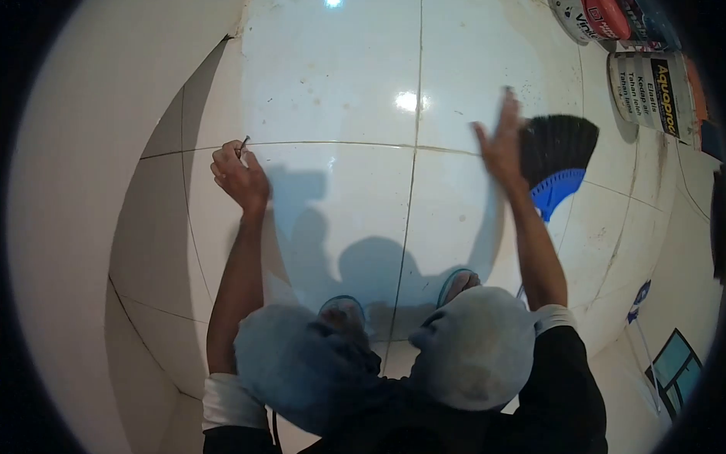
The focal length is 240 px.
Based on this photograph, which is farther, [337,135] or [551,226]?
[551,226]

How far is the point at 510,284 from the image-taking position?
0.519 metres

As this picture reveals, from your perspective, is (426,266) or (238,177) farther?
(426,266)

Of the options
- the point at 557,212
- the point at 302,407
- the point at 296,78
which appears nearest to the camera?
the point at 302,407

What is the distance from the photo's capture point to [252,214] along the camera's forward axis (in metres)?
0.380

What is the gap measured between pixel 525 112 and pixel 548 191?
0.656 ft

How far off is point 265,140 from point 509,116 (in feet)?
1.585

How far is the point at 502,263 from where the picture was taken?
517mm

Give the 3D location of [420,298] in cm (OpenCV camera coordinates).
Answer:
(14.1, 17.3, 54.8)

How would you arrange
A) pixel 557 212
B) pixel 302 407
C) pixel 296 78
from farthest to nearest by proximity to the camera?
1. pixel 557 212
2. pixel 296 78
3. pixel 302 407

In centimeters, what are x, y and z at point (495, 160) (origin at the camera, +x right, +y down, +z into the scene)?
(26.1, -13.0, 40.1)

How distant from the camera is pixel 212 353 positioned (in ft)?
0.766

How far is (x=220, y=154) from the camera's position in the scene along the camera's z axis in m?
0.368

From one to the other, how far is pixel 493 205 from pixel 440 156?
6.66 inches

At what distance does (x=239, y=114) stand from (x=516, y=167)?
0.551 meters

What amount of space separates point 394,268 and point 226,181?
387 mm

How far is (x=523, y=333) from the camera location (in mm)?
138

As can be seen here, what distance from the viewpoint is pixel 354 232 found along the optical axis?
0.474 meters

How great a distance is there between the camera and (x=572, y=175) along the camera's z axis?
424 millimetres

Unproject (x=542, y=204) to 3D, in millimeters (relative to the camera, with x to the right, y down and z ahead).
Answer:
(433, -53, 452)

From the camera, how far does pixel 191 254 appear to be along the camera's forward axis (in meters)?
0.483

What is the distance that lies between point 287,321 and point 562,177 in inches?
25.31
